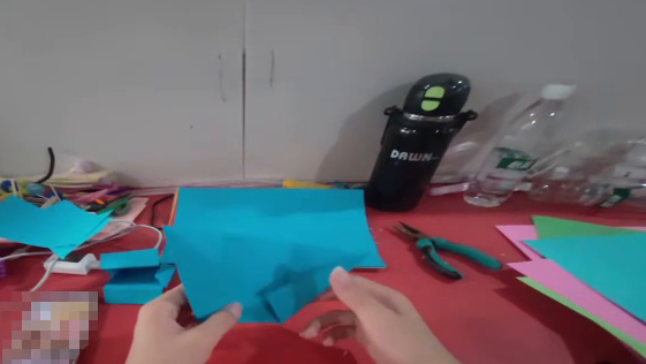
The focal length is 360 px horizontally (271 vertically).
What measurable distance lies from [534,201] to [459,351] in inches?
16.63

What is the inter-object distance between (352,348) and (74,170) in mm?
575

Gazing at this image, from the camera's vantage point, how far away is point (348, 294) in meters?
0.261

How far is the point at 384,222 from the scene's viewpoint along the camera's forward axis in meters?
0.594

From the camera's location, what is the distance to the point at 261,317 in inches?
11.56

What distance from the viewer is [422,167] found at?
0.605 metres

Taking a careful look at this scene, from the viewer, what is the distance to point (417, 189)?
634 millimetres

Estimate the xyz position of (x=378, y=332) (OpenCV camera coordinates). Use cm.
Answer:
(4.5, 14.3, 25.4)

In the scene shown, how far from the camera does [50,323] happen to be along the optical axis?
11.16 inches

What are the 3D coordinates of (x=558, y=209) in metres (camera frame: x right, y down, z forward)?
(0.358, 0.071, 0.688)

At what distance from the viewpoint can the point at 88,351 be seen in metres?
0.274

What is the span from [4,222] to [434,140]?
2.005 ft

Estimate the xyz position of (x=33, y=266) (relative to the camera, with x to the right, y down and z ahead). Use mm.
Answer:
(-392, 134, 397)

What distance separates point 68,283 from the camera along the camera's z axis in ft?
1.168

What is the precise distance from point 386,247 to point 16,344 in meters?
0.480

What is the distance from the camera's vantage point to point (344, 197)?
661mm
